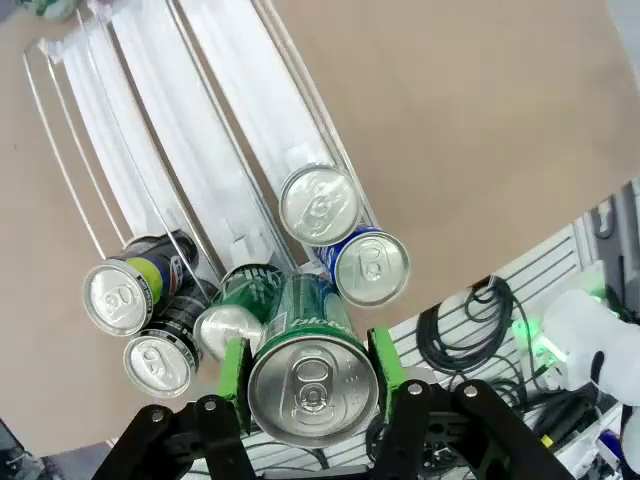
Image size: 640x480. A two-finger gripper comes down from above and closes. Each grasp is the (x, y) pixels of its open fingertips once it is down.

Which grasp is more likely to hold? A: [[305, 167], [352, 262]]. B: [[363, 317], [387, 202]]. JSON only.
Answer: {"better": "B", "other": "too_narrow"}

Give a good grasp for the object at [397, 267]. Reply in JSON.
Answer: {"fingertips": [[308, 258], [377, 203]]}

